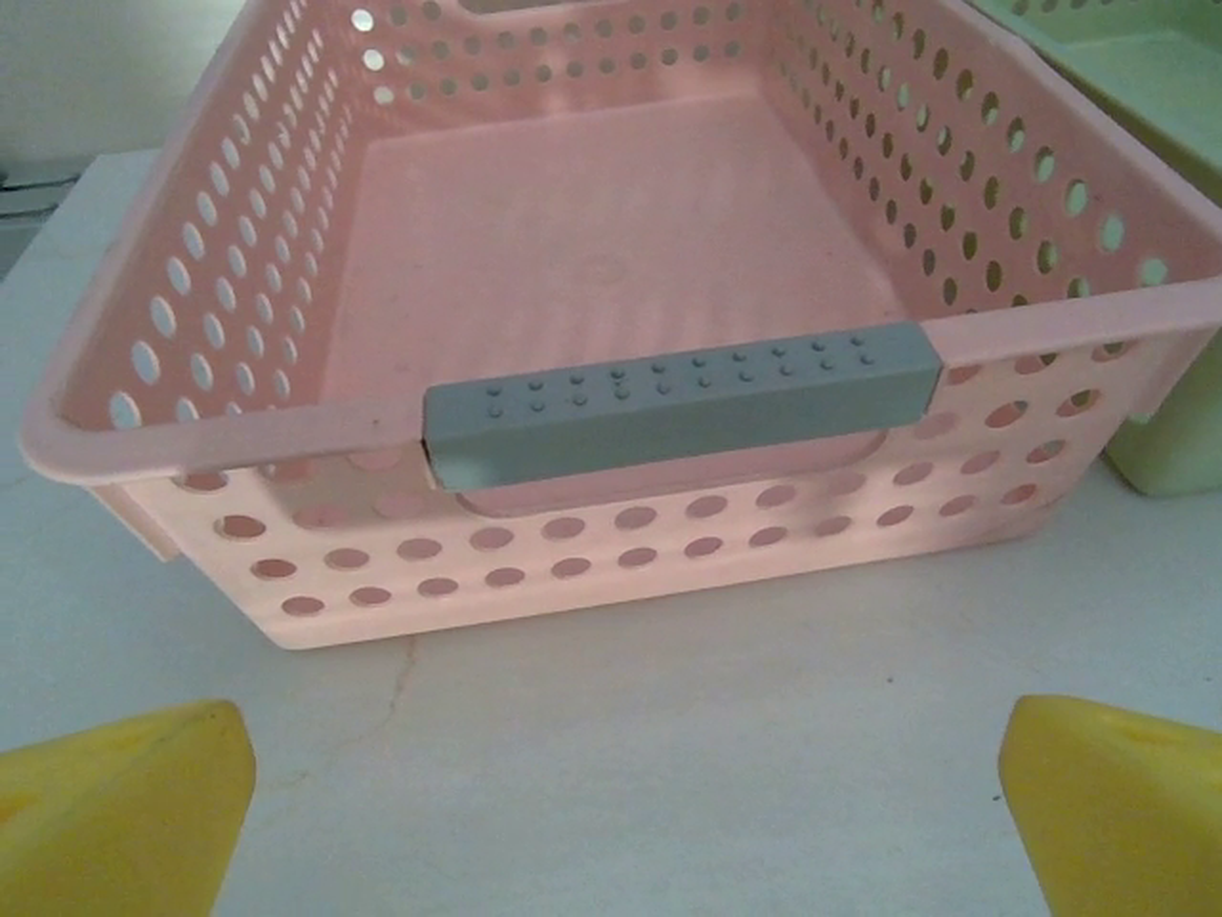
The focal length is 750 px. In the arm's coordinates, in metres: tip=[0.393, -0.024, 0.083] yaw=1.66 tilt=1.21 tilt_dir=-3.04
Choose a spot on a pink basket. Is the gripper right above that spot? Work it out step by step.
Pink basket: at (571, 556)
Going straight down, the gripper lands at: (644, 888)
Offset right in the image ≈ -0.012 m
Offset up in the image ≈ 0.055 m
Image right, in the arm's axes = (cos(yaw), sin(yaw)) = (cos(1.66), sin(1.66)) = (-0.089, 0.996)
Image up, in the arm's axes = (-sin(yaw), cos(yaw)) = (-0.996, -0.089)
Move = offset right × image right + offset up × image up = -0.012 × (-0.089, 0.996) + 0.055 × (-0.996, -0.089) = (-0.054, -0.017) m
New position = tip + move = (0.393, -0.024) + (-0.054, -0.017) = (0.339, -0.041) m
Length of the move = √((-0.054)² + (-0.017)²) = 0.057 m
Lined up (within 0.02 m)? 0.057 ≥ 0.02, so no
